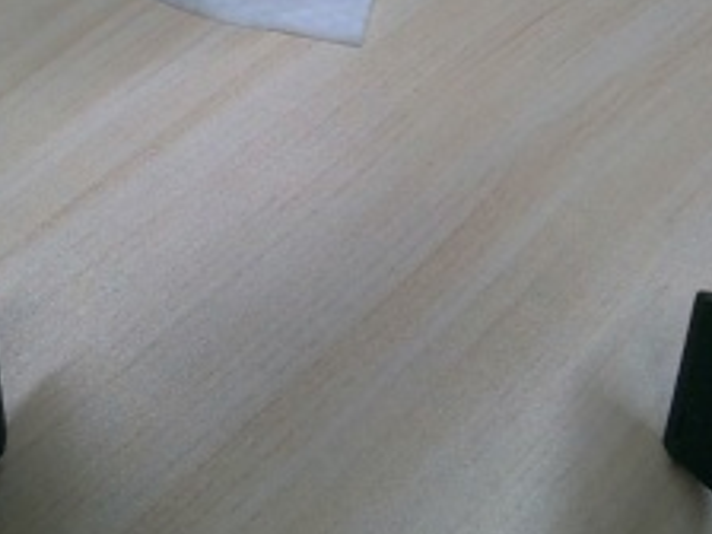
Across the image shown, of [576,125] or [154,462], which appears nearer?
[154,462]

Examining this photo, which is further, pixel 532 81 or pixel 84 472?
pixel 532 81

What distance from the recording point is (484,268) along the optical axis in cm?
11.1

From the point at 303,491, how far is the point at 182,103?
69 mm

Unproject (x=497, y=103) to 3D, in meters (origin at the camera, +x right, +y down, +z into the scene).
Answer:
(0.025, -0.029, 0.127)

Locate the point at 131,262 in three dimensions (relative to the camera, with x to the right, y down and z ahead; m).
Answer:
(-0.035, -0.001, 0.104)

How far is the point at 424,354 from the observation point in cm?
10.3

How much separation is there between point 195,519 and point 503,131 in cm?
8.2

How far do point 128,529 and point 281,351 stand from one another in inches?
1.25

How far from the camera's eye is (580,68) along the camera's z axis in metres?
0.133

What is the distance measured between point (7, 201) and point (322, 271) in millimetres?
53

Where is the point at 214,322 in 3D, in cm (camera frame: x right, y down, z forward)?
(-2.1, 0.8, 10.1)

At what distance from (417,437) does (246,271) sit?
3.5 cm

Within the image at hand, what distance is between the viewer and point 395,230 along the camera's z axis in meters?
0.112

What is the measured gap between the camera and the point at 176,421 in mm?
94

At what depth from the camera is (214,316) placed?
4.01 inches

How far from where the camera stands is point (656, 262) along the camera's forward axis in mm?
115

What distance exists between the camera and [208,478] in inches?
3.59

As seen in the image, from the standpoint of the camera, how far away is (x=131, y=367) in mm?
97

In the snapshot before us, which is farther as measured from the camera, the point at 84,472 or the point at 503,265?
the point at 503,265
